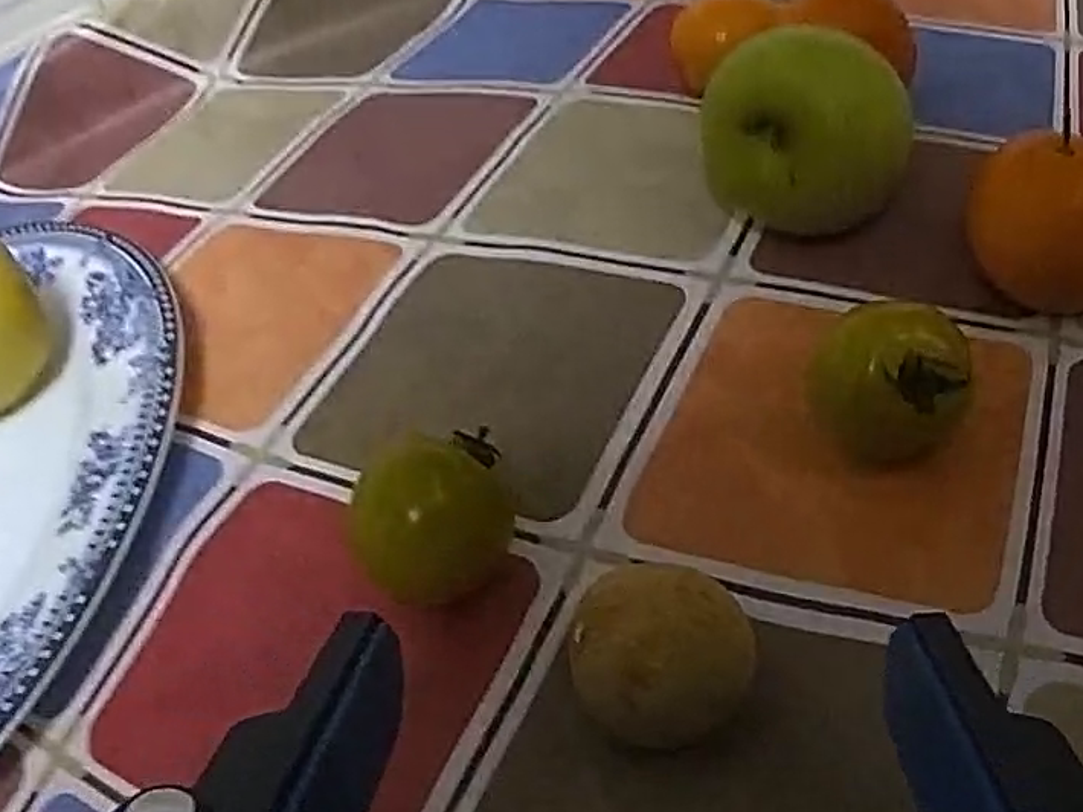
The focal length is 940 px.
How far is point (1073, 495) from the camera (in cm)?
16.1
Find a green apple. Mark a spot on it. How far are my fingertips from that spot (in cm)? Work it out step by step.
Where the fingertips would meet: at (638, 633), depth ≈ 13.1 cm
Green apple: at (809, 125), depth ≈ 19.3 cm
Forward = object depth − fingertip depth = 19.3 − 13.1 = 6.2 cm
Right of the fingertips ≈ 3.6 cm
Down from the fingertips ≈ -9.1 cm
Distance = √(forward² + right² + down²) = √(6.2² + 3.6² + (-9.1)²) = 11.6 cm
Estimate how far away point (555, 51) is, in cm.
30.7
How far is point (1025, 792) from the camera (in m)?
0.077
